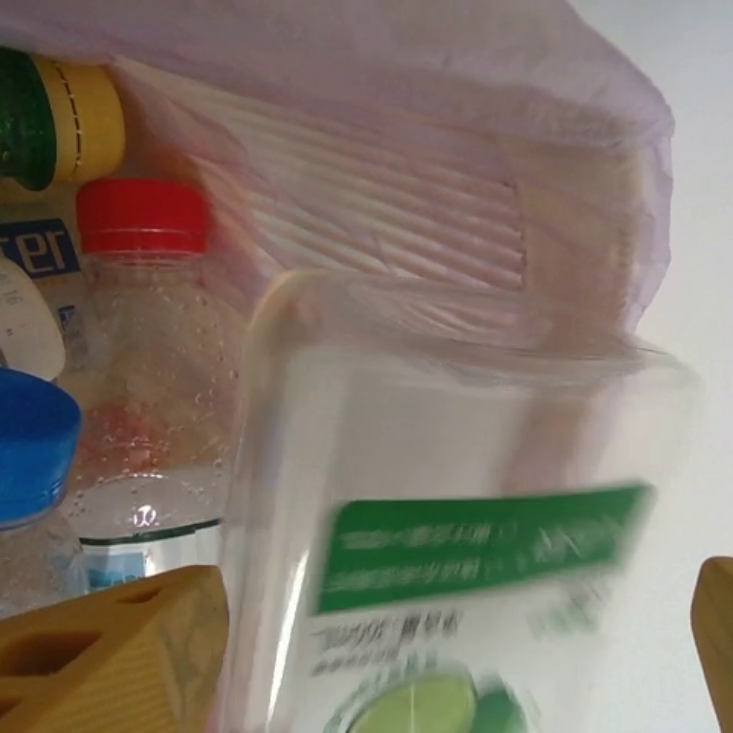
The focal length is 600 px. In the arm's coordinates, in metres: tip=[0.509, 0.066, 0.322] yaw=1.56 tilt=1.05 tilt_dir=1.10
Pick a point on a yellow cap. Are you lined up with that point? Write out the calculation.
Yellow cap: pixel (93, 122)
Where the gripper would land if lowered straight down: (51, 336)
Gap right in the image ≈ 0.039 m
Gap up in the image ≈ 0.028 m
Image right, in the arm's axes = (cos(yaw), sin(yaw)) = (cos(1.56), sin(1.56)) = (0.011, 1.000)
Image up, in the arm's axes = (-sin(yaw), cos(yaw)) = (-1.000, 0.011)
Move = gap right · image right + gap up · image up = 0.039 · (0.011, 1.000) + 0.028 · (-1.000, 0.011) = (-0.028, 0.039) m
New position = tip + move = (0.509, 0.066) + (-0.028, 0.039) = (0.481, 0.105) m
Distance to move = √((-0.028)² + 0.039²) = 0.048 m
Lined up (within 0.02 m)? 0.048 ≥ 0.02, so no
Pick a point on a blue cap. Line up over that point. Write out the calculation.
Blue cap: pixel (11, 443)
Where the gripper would land if lowered straight down: (51, 336)
Gap right in the image ≈ -0.022 m
Gap up in the image ≈ 0.008 m, after correcting for the viewing angle (in raw pixels, the point is below the landing spot)
Image right, in the arm's axes = (cos(yaw), sin(yaw)) = (cos(1.56), sin(1.56)) = (0.011, 1.000)
Image up, in the arm's axes = (-sin(yaw), cos(yaw)) = (-1.000, 0.011)
Move = gap right · image right + gap up · image up = -0.022 · (0.011, 1.000) + 0.008 · (-1.000, 0.011) = (-0.008, -0.022) m
New position = tip + move = (0.509, 0.066) + (-0.008, -0.022) = (0.501, 0.044) m
Distance to move = √((-0.008)² + (-0.022)²) = 0.023 m
Lined up before the move (within 0.02 m)? 0.023 ≥ 0.02, so no
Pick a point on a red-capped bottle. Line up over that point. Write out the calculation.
Red-capped bottle: pixel (141, 351)
Where the gripper would land if lowered straight down: (51, 336)
Gap right in the image ≈ 0.020 m
Gap up in the image ≈ -0.030 m
Image right, in the arm's axes = (cos(yaw), sin(yaw)) = (cos(1.56), sin(1.56)) = (0.011, 1.000)
Image up, in the arm's axes = (-sin(yaw), cos(yaw)) = (-1.000, 0.011)
Move = gap right · image right + gap up · image up = 0.020 · (0.011, 1.000) + (-0.030) · (-1.000, 0.011) = (0.030, 0.020) m
New position = tip + move = (0.509, 0.066) + (0.030, 0.020) = (0.539, 0.086) m
Distance to move = √(0.030² + 0.020²) = 0.036 m
Lined up before the move (within 0.02 m)? 0.036 ≥ 0.02, so no
